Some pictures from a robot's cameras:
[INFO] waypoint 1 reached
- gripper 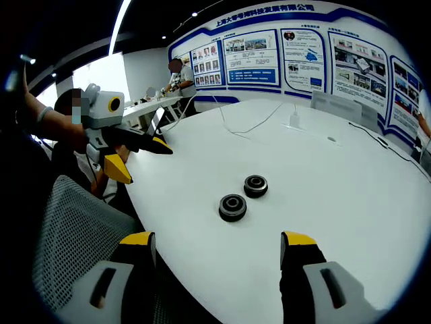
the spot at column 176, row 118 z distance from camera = 204 cm
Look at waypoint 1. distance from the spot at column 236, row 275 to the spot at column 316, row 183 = 24 cm
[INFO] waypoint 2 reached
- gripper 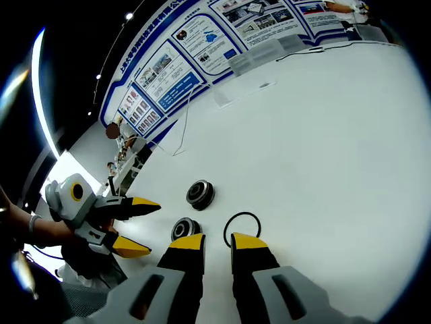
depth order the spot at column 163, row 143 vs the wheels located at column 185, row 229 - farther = The spot at column 163, row 143
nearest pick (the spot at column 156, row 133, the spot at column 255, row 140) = The spot at column 255, row 140
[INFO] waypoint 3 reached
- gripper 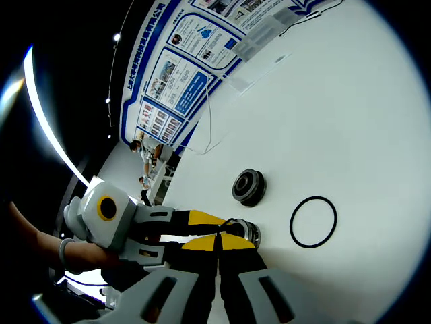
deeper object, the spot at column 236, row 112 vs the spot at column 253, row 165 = The spot at column 236, row 112
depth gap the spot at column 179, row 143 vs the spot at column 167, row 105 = 92 cm
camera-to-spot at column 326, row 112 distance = 12 cm
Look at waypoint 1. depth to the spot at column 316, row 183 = 25 cm
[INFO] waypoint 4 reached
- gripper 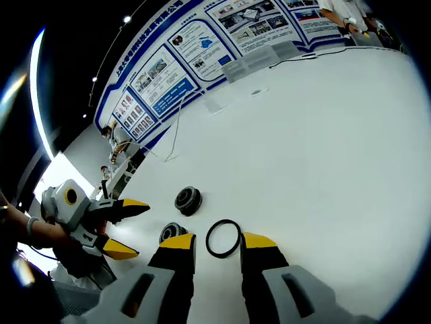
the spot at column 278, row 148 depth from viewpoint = 19 cm
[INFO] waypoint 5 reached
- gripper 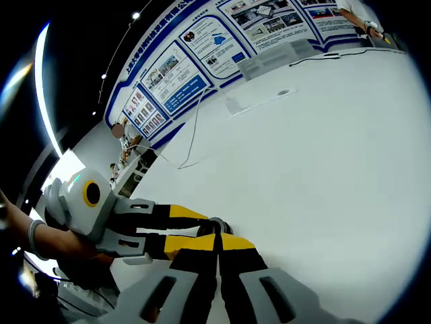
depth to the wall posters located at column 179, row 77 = 199 cm
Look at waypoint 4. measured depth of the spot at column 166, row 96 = 226 cm
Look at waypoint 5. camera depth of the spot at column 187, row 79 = 200 cm
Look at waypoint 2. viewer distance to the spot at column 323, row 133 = 15 cm
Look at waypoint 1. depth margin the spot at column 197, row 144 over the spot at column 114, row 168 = 31 cm
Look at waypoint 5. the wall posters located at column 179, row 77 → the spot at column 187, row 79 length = 17 cm
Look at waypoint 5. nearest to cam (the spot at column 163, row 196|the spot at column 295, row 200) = The spot at column 295, row 200
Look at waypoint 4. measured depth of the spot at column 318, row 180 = 12 cm
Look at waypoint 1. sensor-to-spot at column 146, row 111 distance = 165 cm
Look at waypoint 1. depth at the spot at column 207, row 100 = 322 cm
